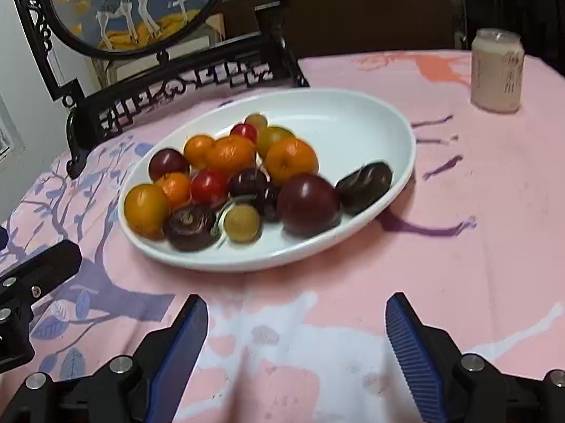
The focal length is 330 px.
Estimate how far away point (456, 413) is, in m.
0.060
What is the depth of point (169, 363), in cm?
8.1
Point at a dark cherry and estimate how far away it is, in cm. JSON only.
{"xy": [360, 189], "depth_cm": 20.4}
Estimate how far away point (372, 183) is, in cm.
20.2
